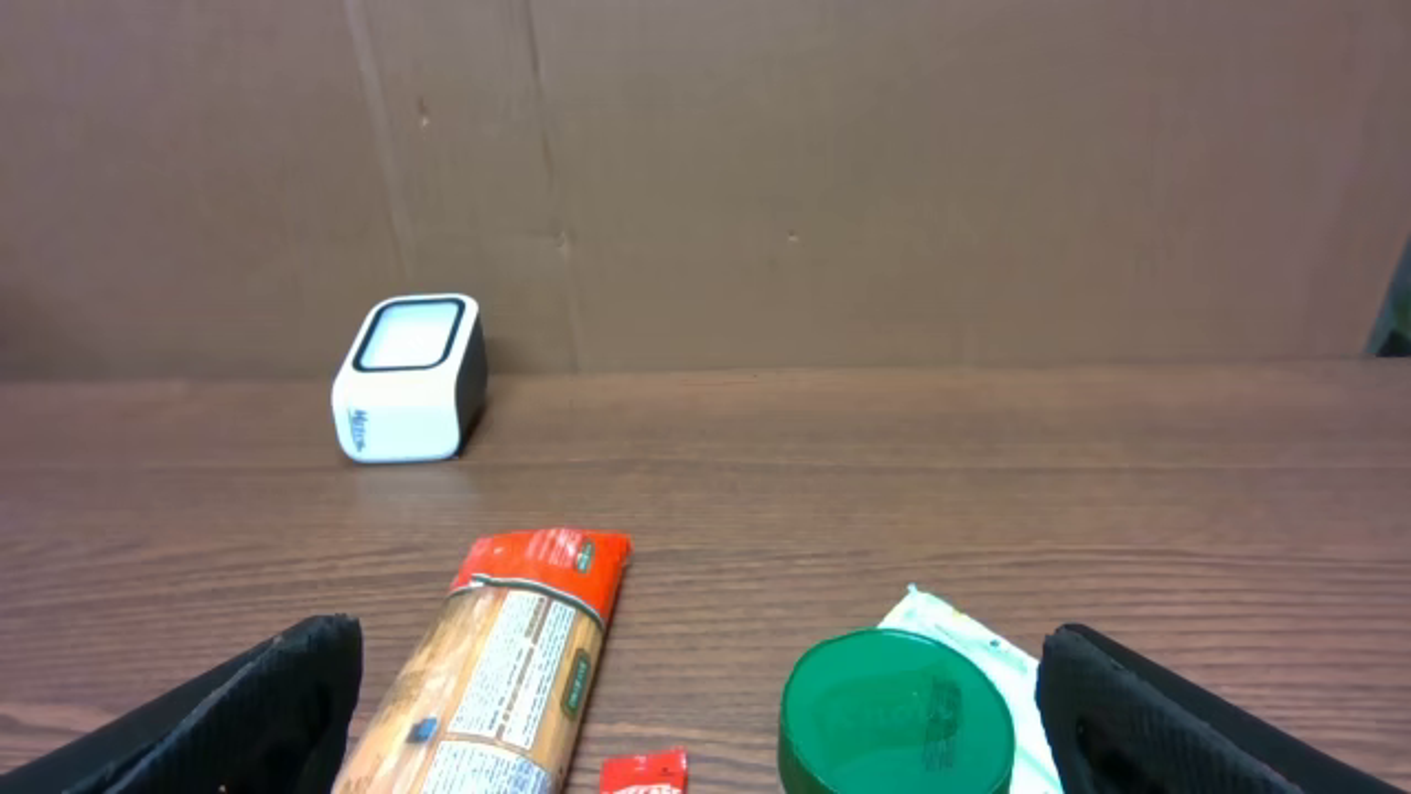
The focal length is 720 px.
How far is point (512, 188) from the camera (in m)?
0.595
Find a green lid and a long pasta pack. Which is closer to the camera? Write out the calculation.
Green lid: pixel (894, 715), depth ≈ 19.7 cm
Long pasta pack: pixel (472, 728), depth ≈ 26.2 cm
Compare the depths: 19.7 < 26.2
Answer: green lid
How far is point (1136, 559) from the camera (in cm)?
37.9
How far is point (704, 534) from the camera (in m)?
0.421
